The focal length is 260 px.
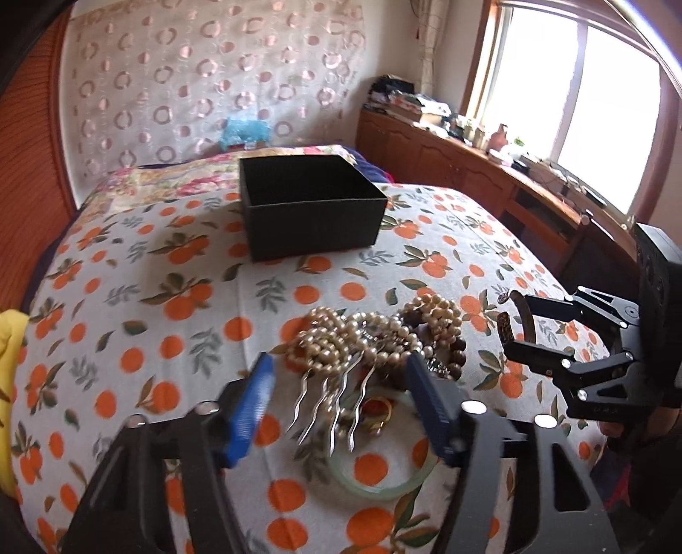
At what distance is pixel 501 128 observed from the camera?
1139 mm

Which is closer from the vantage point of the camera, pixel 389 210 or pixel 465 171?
pixel 389 210

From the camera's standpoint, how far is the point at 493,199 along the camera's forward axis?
1156mm

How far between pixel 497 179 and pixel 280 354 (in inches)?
55.32

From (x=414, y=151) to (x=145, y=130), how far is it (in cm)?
192.7

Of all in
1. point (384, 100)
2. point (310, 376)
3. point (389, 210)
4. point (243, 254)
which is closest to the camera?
point (310, 376)

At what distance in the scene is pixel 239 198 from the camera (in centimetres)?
30.1

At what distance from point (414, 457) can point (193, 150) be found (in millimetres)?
2147

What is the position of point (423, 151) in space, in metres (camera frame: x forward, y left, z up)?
(1.478, -0.541, 0.900)

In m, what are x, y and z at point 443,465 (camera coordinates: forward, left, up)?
(0.128, -0.064, -0.109)

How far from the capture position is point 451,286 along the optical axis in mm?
247

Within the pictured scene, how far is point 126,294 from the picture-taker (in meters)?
0.173

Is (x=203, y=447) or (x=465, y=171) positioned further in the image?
(x=465, y=171)

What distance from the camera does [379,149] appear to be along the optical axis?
1.860m

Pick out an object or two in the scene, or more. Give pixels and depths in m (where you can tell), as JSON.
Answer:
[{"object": "wooden cabinet", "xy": [490, 183], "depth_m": 1.141}, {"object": "pale green bangle", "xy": [384, 482]}, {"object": "yellow cloth", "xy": [9, 384]}, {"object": "open black box", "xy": [311, 213], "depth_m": 0.209}]

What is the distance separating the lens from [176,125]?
4.331 feet

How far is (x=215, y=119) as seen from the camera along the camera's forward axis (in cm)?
146.2

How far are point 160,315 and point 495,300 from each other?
31.6 cm
